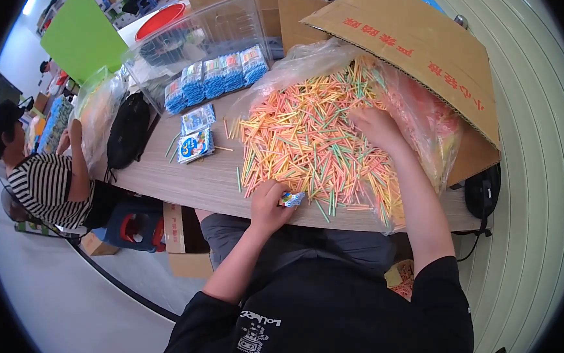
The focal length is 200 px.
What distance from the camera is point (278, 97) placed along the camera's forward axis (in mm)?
495

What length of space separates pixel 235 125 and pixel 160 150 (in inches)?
11.09

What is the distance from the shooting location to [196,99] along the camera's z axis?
0.52m

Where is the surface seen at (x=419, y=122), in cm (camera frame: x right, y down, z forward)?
(29.9, -11.3, 34.8)

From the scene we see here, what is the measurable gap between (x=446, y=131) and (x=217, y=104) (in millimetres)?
618

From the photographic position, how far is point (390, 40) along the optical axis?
235 millimetres

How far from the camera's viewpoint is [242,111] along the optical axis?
0.51 meters

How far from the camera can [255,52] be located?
0.49m

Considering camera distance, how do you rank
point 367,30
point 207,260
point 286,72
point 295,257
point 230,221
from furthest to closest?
1. point 207,260
2. point 230,221
3. point 295,257
4. point 286,72
5. point 367,30

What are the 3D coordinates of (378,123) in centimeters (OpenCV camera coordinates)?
(19.1, -10.5, 35.4)

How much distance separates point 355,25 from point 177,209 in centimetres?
95.0

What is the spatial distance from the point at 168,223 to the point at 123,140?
1.509ft

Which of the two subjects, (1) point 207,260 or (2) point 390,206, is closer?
(2) point 390,206

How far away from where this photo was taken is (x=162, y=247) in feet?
3.44

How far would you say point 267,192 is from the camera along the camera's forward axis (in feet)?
1.26

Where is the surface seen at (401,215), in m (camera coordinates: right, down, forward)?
(0.282, 0.097, 0.407)

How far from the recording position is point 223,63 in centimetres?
50.3

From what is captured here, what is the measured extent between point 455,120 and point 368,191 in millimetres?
291

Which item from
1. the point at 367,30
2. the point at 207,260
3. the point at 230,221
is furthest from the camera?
the point at 207,260

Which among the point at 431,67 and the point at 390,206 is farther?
the point at 390,206

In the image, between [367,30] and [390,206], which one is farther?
[390,206]

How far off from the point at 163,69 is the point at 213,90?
25.2 centimetres

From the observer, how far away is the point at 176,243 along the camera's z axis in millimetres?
812
